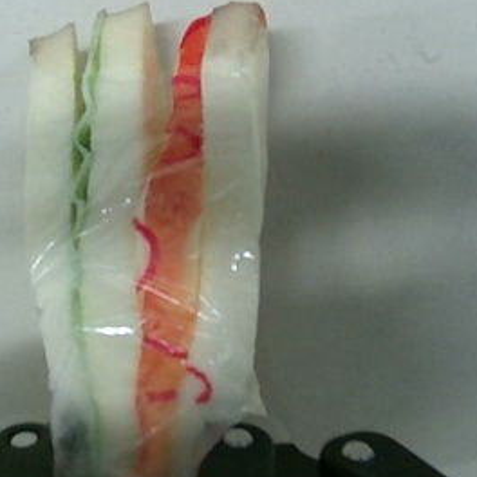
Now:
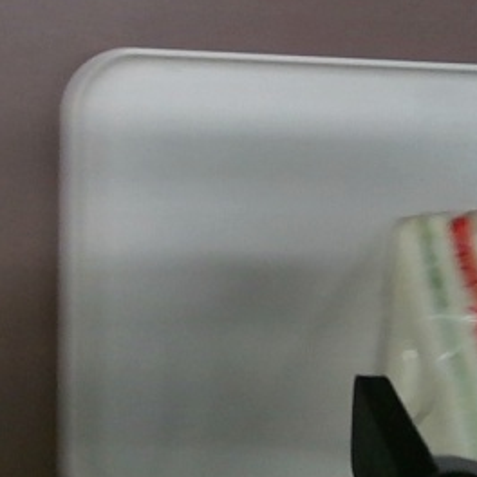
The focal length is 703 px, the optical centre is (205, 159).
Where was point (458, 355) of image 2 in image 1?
[87, 280]
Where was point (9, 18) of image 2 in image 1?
out of view
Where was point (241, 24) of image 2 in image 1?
out of view
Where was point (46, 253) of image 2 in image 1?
out of view
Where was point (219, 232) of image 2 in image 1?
out of view
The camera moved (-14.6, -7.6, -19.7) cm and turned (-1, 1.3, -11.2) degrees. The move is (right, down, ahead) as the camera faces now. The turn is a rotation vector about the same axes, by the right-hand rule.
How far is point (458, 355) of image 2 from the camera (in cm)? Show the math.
In image 1: (87, 280)
Lens distortion: small
Without the rotation = (87, 280) rotated by (1, -1.3, 11.2) degrees = (51, 241)
Shift in x = 51 - 458 = -407 px
Pixels from centre = 51 - 205 = -154 px
Depth = (focal length * move right - pixels from centre * move ahead) / shift = (703 * (-14.6) - (-154) * (-19.7)) / (-407) = (-10263.8 - 3033.8) / (-407) = -13297.6 / (-407) = 32.7 cm
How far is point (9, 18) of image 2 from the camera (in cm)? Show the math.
In image 1: out of view, so can't triangulate
Depth ~ 35.6 cm
